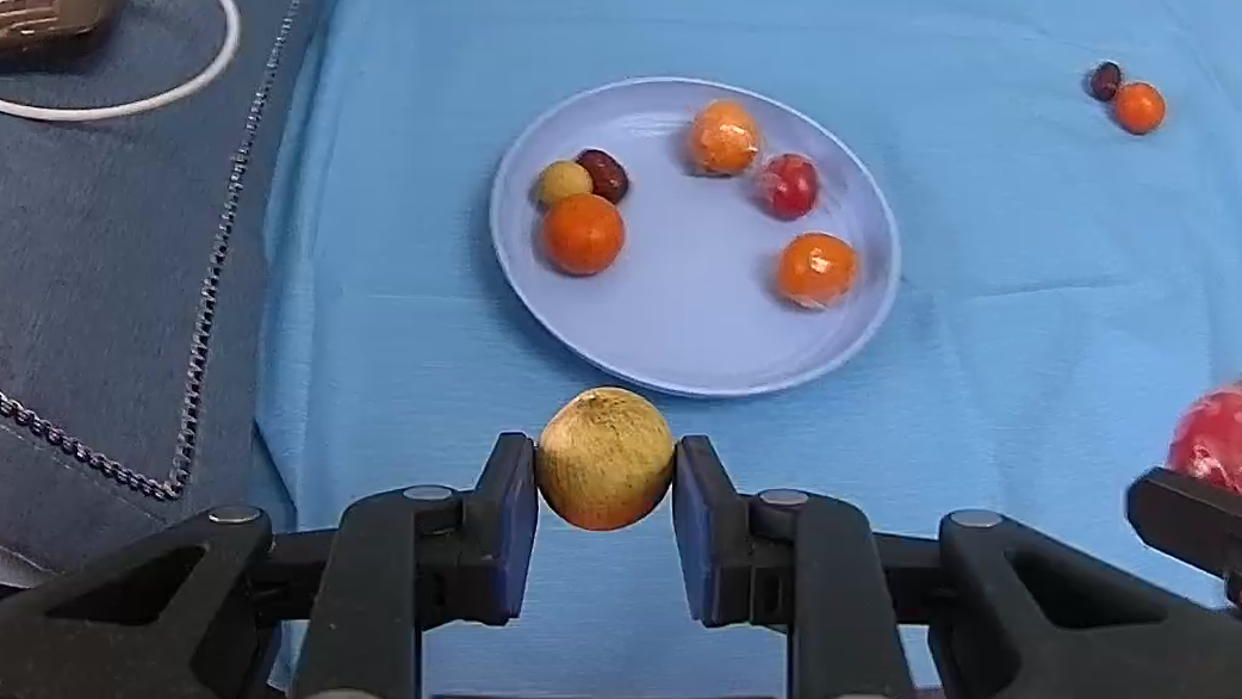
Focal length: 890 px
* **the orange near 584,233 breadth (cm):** 4
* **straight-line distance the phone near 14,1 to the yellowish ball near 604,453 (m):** 0.29
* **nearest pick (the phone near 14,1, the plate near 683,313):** phone
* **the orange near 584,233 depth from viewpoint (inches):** 16
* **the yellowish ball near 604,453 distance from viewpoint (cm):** 14
